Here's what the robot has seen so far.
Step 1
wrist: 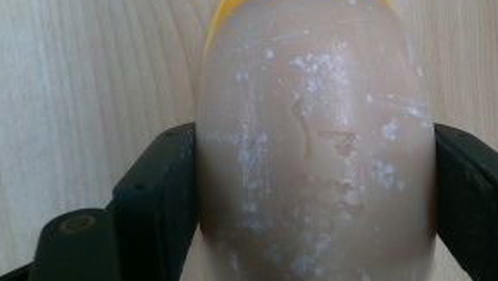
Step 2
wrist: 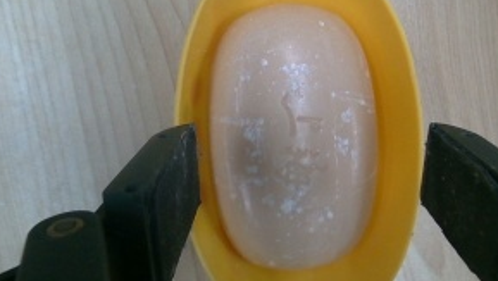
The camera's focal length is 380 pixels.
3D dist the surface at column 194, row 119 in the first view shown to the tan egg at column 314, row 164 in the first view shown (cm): 11.9
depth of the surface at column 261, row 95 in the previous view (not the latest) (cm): 7.1
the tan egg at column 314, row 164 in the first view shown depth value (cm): 6.8
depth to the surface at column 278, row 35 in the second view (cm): 10.6
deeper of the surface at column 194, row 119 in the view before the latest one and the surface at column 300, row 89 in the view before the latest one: surface at column 194, row 119 in the view before the latest one
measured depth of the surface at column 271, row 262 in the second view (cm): 10.9
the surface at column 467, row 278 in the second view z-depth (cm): 17.0
